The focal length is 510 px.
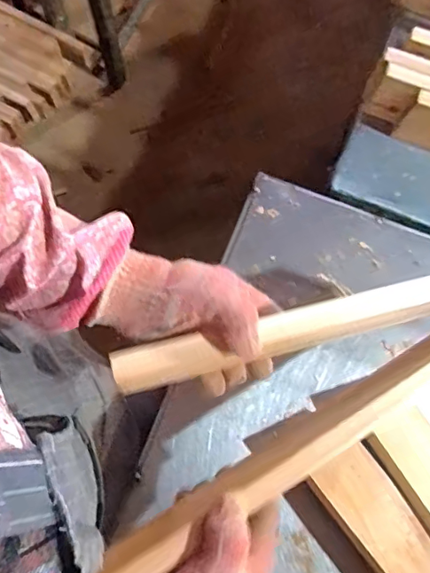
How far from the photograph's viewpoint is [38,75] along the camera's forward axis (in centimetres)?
126.5

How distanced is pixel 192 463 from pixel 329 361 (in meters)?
0.187

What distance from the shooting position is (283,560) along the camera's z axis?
0.517 metres

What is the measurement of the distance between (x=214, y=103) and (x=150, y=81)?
0.188 metres

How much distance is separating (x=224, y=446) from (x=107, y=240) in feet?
0.935

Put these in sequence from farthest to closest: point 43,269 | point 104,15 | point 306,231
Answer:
1. point 104,15
2. point 306,231
3. point 43,269

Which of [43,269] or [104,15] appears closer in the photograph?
[43,269]

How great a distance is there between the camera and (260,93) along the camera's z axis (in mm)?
1484

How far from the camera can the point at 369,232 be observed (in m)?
0.612

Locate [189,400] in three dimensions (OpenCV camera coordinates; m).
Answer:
(-0.029, 0.128, 0.564)

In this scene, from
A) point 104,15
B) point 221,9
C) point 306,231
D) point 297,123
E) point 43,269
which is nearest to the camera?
point 43,269

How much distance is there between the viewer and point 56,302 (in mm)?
358

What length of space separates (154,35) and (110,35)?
310 mm

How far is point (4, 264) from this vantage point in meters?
0.326

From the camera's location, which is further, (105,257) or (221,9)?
(221,9)

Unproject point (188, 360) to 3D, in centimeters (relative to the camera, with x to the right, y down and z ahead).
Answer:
(-2.0, 5.4, 36.9)

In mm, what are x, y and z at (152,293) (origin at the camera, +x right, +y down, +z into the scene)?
(-44, 5, 358)

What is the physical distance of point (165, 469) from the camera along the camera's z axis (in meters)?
0.532

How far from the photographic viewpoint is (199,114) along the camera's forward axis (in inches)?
58.98

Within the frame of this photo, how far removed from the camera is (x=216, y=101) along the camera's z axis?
4.956ft

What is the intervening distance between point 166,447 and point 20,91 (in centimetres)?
102.3

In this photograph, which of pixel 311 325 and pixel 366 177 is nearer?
pixel 311 325
